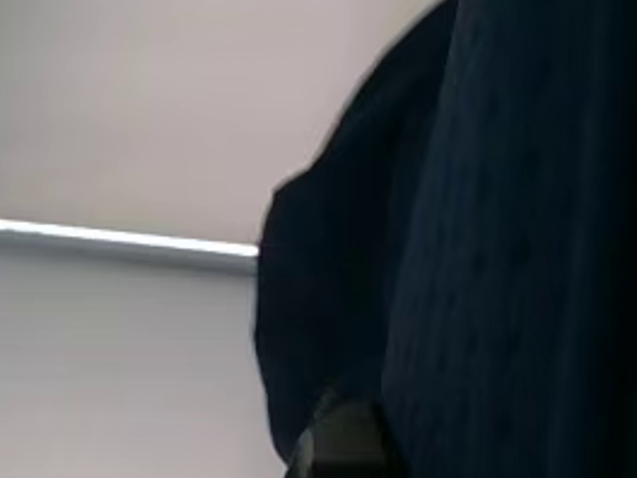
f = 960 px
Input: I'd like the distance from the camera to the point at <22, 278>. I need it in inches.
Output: I'd estimate 33.2 inches.
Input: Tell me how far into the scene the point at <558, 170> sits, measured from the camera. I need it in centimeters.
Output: Close to 6.6 centimeters.
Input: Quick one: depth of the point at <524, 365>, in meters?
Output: Depth: 0.064 meters.
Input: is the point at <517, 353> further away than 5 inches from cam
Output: nope
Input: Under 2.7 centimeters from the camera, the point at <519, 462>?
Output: nope
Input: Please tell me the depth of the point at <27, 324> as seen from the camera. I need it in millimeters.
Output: It's roughly 819 millimeters from the lens.
